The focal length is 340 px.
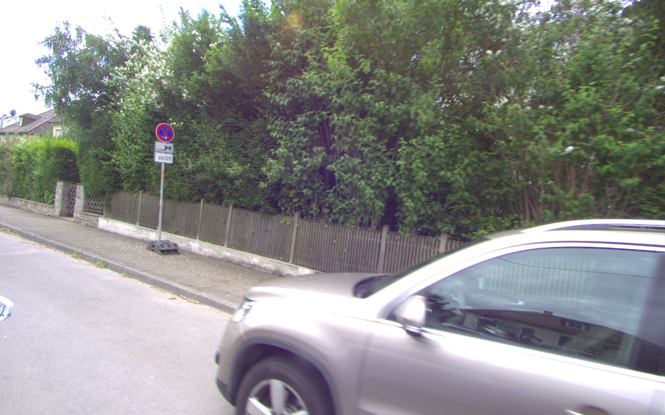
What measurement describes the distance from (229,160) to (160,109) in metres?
2.96

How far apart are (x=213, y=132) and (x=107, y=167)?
14.9 feet

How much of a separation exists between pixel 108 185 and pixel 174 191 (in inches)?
122

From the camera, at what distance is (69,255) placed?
7.18 metres

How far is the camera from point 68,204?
1215 cm

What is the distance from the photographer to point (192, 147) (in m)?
8.04

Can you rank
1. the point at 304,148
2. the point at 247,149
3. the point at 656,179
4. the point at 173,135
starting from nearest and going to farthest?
1. the point at 656,179
2. the point at 304,148
3. the point at 247,149
4. the point at 173,135

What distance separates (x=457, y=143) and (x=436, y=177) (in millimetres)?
624

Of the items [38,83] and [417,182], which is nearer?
[417,182]

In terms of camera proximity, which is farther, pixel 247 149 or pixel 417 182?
pixel 247 149

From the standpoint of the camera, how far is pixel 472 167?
496cm

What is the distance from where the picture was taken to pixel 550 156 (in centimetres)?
426

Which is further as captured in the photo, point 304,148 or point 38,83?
point 38,83

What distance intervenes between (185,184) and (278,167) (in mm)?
3298

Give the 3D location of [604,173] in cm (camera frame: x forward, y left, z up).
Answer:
(410, -325, 50)

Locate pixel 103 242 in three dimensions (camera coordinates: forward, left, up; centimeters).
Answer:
(848, 571, -62)

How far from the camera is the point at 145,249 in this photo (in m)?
8.10

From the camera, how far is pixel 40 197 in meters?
13.2

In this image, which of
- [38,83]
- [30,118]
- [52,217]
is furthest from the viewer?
[30,118]

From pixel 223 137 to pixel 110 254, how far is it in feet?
10.9

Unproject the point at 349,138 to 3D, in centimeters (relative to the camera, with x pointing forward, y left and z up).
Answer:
(575, -27, 128)

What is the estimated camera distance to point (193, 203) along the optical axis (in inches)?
334

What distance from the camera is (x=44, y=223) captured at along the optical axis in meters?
10.6
